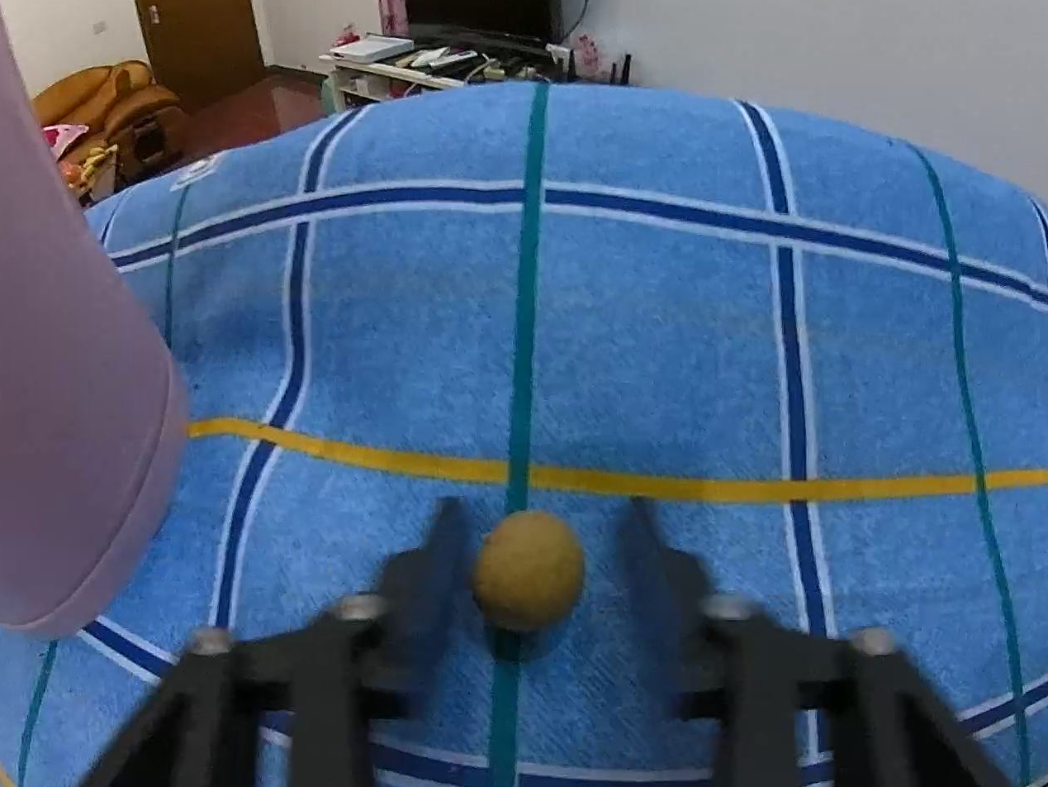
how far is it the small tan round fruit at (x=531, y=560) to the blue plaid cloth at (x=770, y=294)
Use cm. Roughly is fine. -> 10 cm
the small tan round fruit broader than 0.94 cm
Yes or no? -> Yes
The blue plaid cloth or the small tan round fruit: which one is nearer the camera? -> The small tan round fruit
